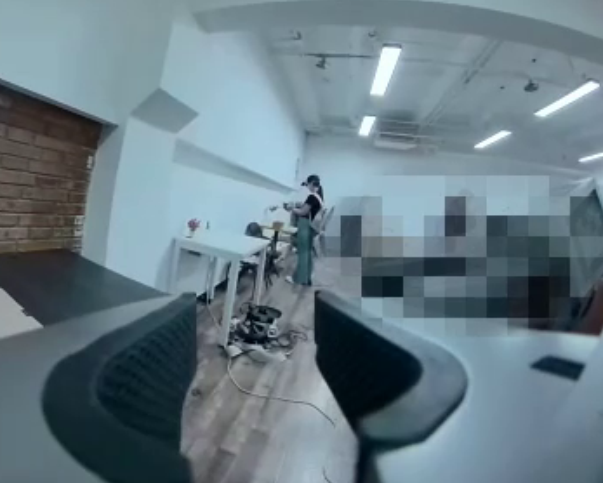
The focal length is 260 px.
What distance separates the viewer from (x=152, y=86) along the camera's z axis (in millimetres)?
930

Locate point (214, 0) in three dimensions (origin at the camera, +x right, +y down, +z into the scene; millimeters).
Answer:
(-419, -1242, 936)

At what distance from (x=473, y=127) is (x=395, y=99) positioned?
2003 millimetres

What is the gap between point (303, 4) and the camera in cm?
92.3

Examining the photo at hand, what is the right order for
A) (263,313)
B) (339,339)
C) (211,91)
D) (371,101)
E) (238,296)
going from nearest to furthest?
(339,339), (211,91), (263,313), (238,296), (371,101)

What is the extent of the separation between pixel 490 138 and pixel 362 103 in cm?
281.8

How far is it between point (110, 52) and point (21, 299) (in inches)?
42.56

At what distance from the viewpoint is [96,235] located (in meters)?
1.064

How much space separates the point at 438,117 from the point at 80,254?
18.595 feet

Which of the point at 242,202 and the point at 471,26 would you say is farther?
the point at 242,202

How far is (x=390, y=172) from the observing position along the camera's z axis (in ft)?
16.171

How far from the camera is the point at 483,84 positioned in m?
3.159

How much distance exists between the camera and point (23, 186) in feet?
2.294

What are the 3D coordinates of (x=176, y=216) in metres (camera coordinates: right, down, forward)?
(-0.965, -0.163, 1.894)

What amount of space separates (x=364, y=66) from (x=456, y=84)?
152.6 cm

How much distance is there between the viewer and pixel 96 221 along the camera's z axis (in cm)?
105.6

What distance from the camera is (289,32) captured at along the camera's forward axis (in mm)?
2327

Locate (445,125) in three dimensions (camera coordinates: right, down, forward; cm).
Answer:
(299.7, -213.6, 473.9)

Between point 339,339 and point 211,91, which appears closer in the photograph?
point 339,339

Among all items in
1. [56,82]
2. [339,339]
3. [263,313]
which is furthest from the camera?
[263,313]

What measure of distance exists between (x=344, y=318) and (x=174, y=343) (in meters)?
0.070

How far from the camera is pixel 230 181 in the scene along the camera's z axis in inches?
110.21

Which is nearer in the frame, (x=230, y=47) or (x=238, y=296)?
(x=230, y=47)
